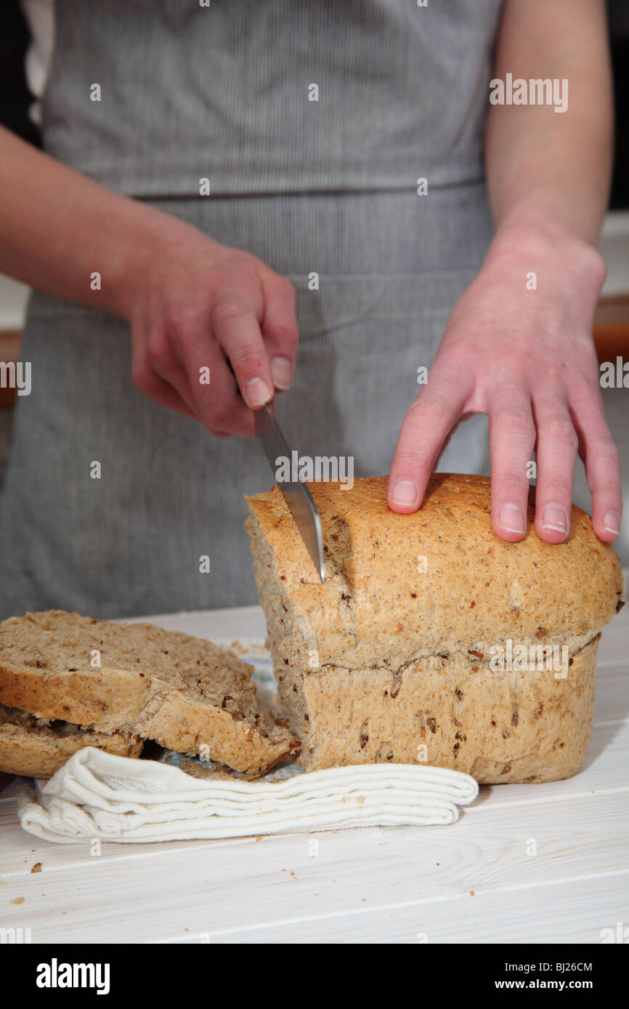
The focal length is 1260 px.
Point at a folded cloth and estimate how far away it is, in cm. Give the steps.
Pixel: (227, 803)
Edges: (21, 803), (473, 795)
Span in pixels = sqrt((473 - 21)^2 + (803 - 795)^2) = 452 px
Physical span: about 22.3 cm
Distance = focal length * physical span / span in pixels = 1260 * 22.3 / 452 = 62.2 cm
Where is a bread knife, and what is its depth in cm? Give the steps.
Pixel: (292, 488)
Edges: (261, 408), (324, 579)
Span in pixels = sqrt((324 - 261)^2 + (579 - 408)^2) = 182 px
Physical span: about 9.3 cm
Distance = focal length * physical span / span in pixels = 1260 * 9.3 / 182 = 64.4 cm
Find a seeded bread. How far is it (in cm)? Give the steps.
Pixel: (434, 631)
Edges: (256, 576), (592, 676)
Span in pixels = sqrt((592 - 256)^2 + (676 - 576)^2) = 351 px
Physical span: about 18.0 cm
Distance = focal length * physical span / span in pixels = 1260 * 18.0 / 351 = 64.6 cm
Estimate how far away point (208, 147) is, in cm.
88.8
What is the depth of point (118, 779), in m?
0.632
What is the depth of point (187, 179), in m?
0.895
